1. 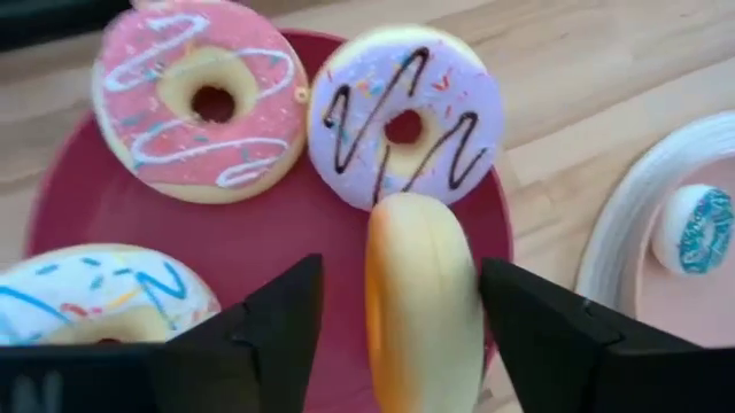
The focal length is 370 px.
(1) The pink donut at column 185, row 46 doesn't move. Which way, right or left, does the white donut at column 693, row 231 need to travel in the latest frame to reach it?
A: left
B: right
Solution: A
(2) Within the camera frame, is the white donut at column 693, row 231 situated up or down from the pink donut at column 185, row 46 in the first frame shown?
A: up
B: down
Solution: B
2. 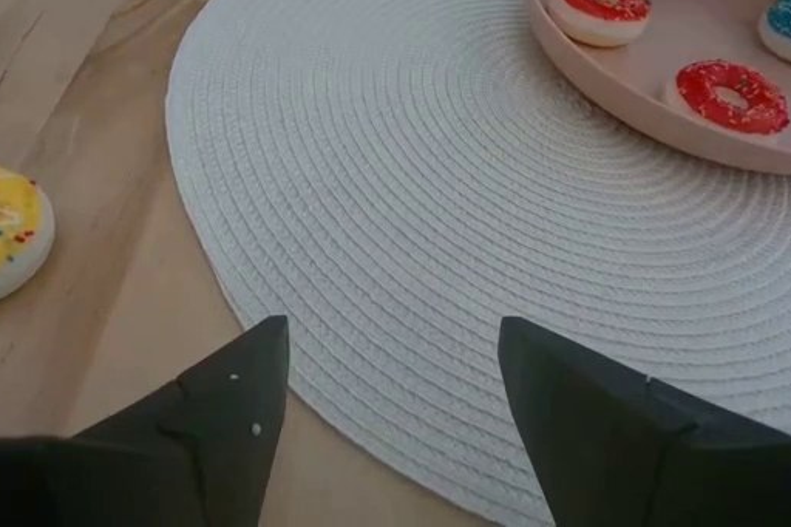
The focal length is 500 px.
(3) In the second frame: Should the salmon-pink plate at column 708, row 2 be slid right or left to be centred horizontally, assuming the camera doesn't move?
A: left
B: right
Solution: A
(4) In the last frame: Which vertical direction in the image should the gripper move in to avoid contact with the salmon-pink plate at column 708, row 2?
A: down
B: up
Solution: A
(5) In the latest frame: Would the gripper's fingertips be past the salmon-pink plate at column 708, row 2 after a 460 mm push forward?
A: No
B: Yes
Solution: B
